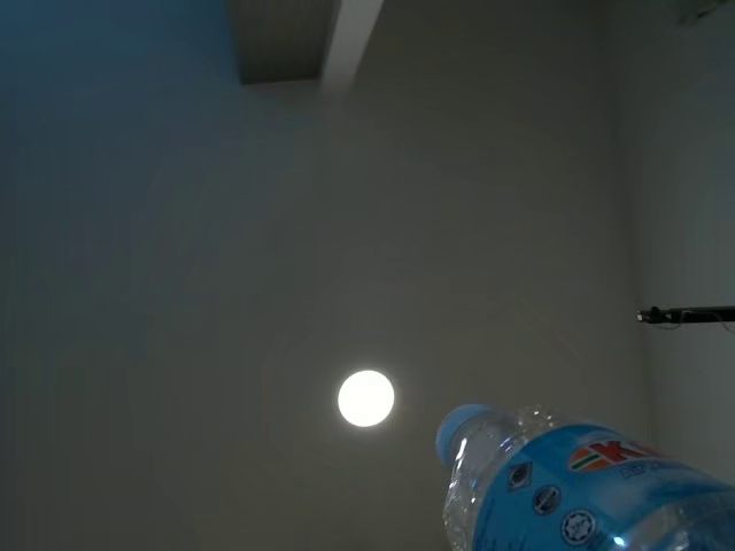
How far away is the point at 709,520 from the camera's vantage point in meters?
0.08

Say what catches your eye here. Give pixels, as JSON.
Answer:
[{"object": "blue-labelled bottle", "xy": [574, 483]}]
